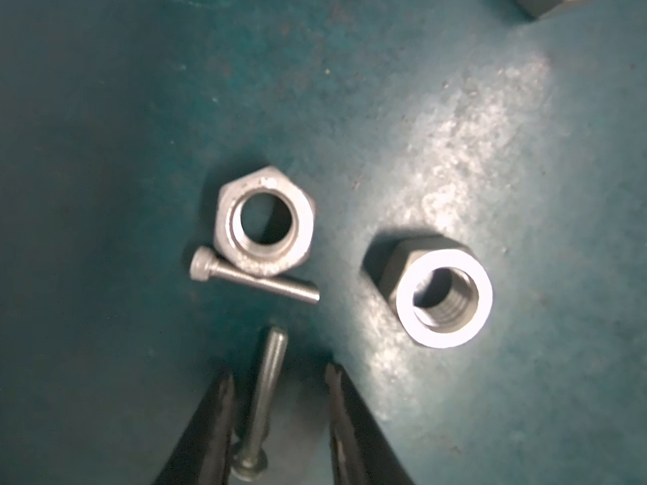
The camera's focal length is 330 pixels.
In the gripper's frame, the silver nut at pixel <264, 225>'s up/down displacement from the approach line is 42 millimeters up.
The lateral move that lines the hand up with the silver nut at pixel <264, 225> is 4 millimeters left.
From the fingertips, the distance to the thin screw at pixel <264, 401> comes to 5 millimeters.
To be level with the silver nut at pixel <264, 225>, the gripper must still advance 16 millimeters.
